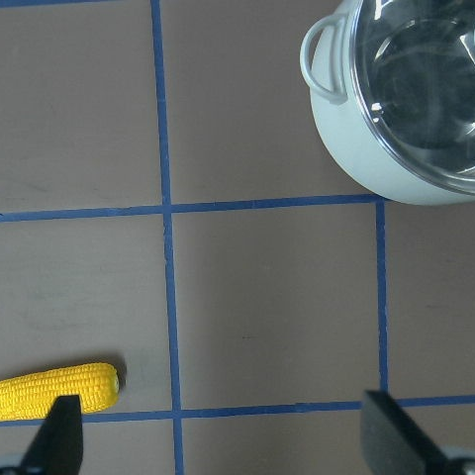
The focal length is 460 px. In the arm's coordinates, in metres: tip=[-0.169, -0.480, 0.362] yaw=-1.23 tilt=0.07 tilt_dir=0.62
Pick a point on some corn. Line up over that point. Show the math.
Corn: at (26, 396)
Where the gripper would land: (199, 276)
Offset right in the picture ≈ -0.186 m
Offset up in the picture ≈ -0.122 m
Picture right, in the arm's axes = (cos(yaw), sin(yaw)) = (cos(-1.23), sin(-1.23)) = (0.334, -0.942)
Picture up, in the arm's axes = (-sin(yaw), cos(yaw)) = (0.942, 0.334)
Move = offset right · picture right + offset up · picture up = -0.186 · (0.334, -0.942) + (-0.122) · (0.942, 0.334) = (-0.177, 0.134) m
Goal = tip + move = (-0.169, -0.480) + (-0.177, 0.134) = (-0.346, -0.346) m
Length of the move = √((-0.177)² + 0.134²) = 0.222 m
Lined up already (within 0.02 m)? 0.222 ≥ 0.02, so no
